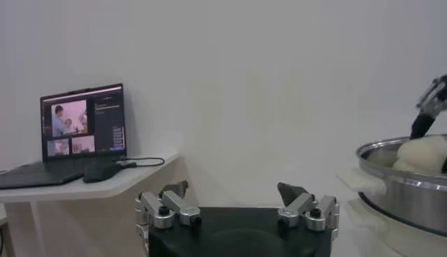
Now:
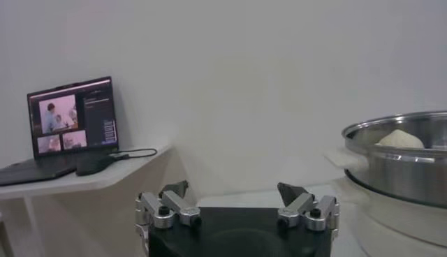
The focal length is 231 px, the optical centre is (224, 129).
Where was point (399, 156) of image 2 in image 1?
[419, 182]
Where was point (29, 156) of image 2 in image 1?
[38, 159]
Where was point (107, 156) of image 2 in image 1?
[114, 163]
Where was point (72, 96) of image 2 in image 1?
[84, 101]
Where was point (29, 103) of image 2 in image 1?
[42, 106]
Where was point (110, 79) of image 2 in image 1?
[121, 86]
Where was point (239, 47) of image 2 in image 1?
[252, 59]
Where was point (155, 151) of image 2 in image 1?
[162, 161]
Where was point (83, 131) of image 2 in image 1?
[92, 136]
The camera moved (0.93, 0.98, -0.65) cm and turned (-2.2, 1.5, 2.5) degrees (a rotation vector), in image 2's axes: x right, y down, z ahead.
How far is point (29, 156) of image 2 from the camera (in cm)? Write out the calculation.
Match in image 1: (38, 159)
Lens distortion: small
With the camera's turn undone = (38, 159) rotated by (2.2, -1.5, -2.5) degrees = (30, 159)
Shift in y = 159 − 156 = 3 px, too small to triangulate
Depth by eye ≈ 94.4 cm
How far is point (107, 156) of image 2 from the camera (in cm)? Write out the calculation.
Match in image 1: (114, 163)
Lens distortion: small
With the camera's turn undone = (114, 163) rotated by (2.2, -1.5, -2.5) degrees = (109, 159)
Shift in y = 159 − 156 = 3 px, too small to triangulate
Depth by eye ≈ 61.2 cm
